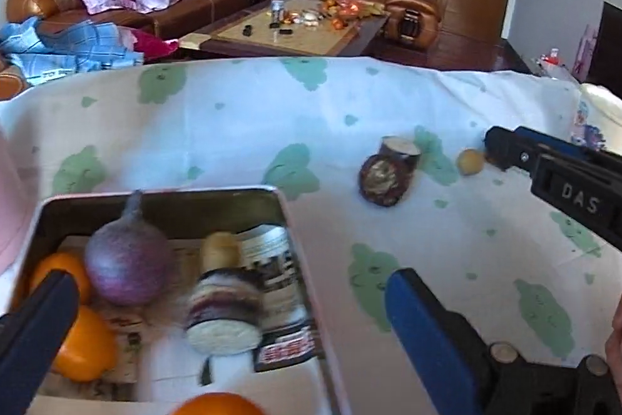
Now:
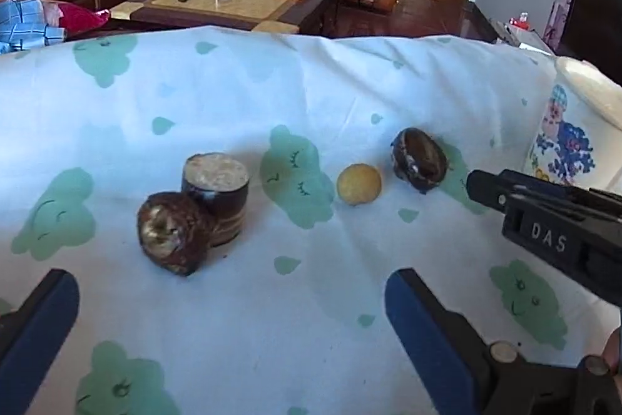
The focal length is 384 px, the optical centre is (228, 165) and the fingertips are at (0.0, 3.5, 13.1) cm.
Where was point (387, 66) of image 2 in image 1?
[475, 89]
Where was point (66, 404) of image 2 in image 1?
[343, 282]
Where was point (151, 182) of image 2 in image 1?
[347, 156]
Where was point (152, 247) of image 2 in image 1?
[375, 186]
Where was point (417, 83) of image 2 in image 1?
[496, 104]
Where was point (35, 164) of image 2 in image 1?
[265, 140]
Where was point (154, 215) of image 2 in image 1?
[379, 165]
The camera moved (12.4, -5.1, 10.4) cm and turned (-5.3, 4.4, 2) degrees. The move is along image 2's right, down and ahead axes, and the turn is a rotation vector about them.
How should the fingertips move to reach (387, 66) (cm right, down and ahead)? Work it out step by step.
Match in image 1: (475, 89)
Lens distortion: too large to triangulate
Depth ≈ 25.3 cm
Right of the camera ≈ 11.5 cm
Down from the camera ≈ -7.1 cm
From the fingertips = (right, down, depth) - fingertips = (11.5, -7.1, 25.3) - (0.0, 3.5, 13.1) = (11.5, -10.6, 12.2) cm
Between the fingers? no
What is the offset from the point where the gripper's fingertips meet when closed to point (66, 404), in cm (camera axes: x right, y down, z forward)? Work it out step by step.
Match in image 1: (343, 282)
Lens distortion: too large to triangulate
Depth ≈ 12.9 cm
Right of the camera ≈ -6.9 cm
Down from the camera ≈ 10.1 cm
From the fingertips = (right, down, depth) - fingertips = (-6.9, 10.1, 12.9) - (0.0, 3.5, 13.1) = (-6.9, 6.6, -0.2) cm
Between the fingers? no
